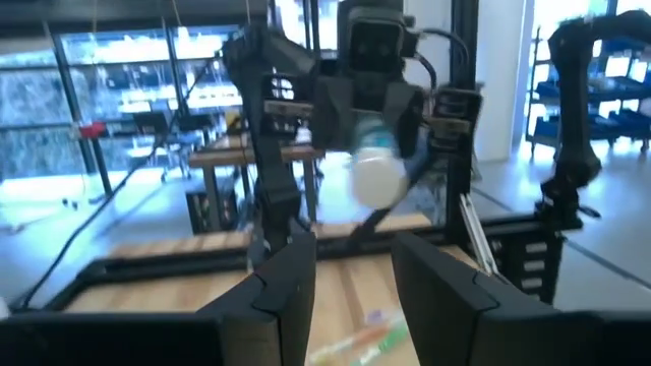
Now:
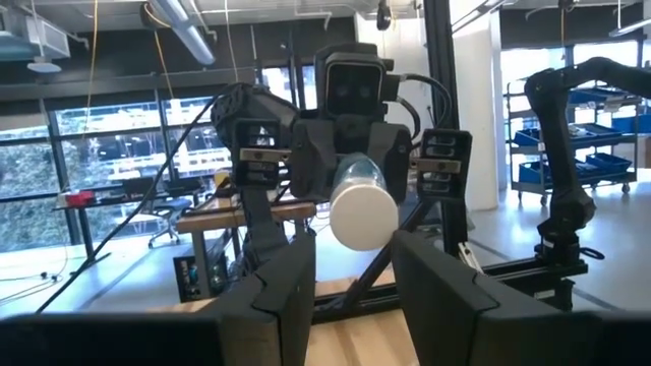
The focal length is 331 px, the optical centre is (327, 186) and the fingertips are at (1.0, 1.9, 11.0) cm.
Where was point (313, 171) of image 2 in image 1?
[333, 128]
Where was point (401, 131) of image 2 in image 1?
[416, 92]
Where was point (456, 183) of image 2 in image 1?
[464, 141]
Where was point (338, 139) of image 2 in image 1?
[356, 96]
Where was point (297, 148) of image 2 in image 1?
[318, 106]
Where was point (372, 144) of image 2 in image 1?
[388, 105]
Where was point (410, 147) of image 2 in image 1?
[424, 103]
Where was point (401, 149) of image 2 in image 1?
[414, 110]
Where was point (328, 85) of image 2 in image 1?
[349, 43]
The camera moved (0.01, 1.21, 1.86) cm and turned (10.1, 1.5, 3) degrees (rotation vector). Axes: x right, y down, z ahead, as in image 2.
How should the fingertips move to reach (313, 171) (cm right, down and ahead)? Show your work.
Same point in image 1: (333, 128)
Lens distortion: small
Without the rotation = (333, 128) rotated by (-10.1, -1.5, -3) degrees = (323, 187)
Disparity in y = 187 - 171 = 16 px
Pixels from centre = 187 - 186 = 1 px
Depth = (focal length × move down - pixels from centre × move ahead) / disparity = (331 × 1.21 - 1 × 1.86) / 16 = (400.51 - 1.86) / 16 = 398.65 / 16 = 24.9 cm
Right of the camera = (x - centre x) × depth / focal length = (313 - 327) × 24.9 / 331 = -1.1 cm
Down from the camera = (y - centre y) × depth / focal length = (171 - 186) × 24.9 / 331 = -1.1 cm
Offset = (right, down, depth) - fingertips = (-1.1, -1.1, 24.9) - (1.0, 1.9, 11.0) = (-2.1, -3.0, 13.9) cm
Between the fingers? no
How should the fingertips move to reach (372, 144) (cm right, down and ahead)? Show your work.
Same point in image 1: (388, 105)
Lens distortion: small
Without the rotation = (388, 105) rotated by (-10.1, -1.5, -3) degrees = (375, 162)
Disparity in y = 162 - 144 = 18 px
Pixels from centre = 162 - 186 = -24 px
Depth = (focal length × move down - pixels from centre × move ahead) / disparity = (331 × 1.21 - (-24) × 1.86) / 18 = (400.51 - (-44.64)) / 18 = 445.15 / 18 = 24.7 cm
Right of the camera = (x - centre x) × depth / focal length = (372 - 327) × 24.7 / 331 = 3.4 cm
Down from the camera = (y - centre y) × depth / focal length = (144 - 186) × 24.7 / 331 = -3.1 cm
Offset = (right, down, depth) - fingertips = (3.4, -3.1, 24.7) - (1.0, 1.9, 11.0) = (2.4, -5.0, 13.7) cm
Between the fingers? no
